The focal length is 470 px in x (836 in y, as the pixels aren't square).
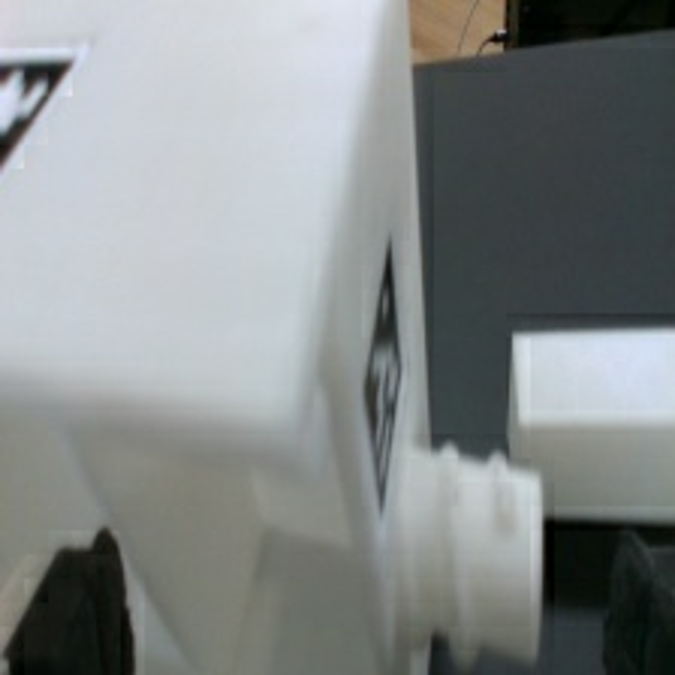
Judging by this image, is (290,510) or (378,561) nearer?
(378,561)

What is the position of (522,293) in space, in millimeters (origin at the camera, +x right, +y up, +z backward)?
(77, 9, -204)

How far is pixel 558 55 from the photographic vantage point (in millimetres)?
270

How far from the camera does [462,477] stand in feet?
0.310

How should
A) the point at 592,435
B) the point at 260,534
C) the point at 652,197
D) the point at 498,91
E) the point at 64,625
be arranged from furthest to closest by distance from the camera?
the point at 498,91
the point at 652,197
the point at 260,534
the point at 592,435
the point at 64,625

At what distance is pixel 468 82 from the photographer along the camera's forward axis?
276 millimetres

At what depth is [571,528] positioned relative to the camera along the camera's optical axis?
15.8cm

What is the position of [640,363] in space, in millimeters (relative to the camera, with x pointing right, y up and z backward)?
(89, -5, -143)

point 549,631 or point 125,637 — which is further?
point 549,631

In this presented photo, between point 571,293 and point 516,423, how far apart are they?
70 mm

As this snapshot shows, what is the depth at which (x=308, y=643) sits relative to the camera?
158mm

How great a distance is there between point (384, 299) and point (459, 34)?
1742mm

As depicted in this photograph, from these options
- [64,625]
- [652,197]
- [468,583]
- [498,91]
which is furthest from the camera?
[498,91]

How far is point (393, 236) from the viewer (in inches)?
3.36

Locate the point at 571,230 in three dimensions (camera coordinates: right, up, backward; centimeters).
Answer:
(10.2, 2.6, -21.4)

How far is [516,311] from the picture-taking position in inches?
7.92

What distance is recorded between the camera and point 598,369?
0.145 meters

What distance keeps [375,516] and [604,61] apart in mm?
249

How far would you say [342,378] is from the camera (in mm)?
61

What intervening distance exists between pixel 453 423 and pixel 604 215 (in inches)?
3.68

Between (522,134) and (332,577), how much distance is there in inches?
6.52

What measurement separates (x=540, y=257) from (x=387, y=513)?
0.507 feet

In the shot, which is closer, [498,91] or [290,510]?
[290,510]
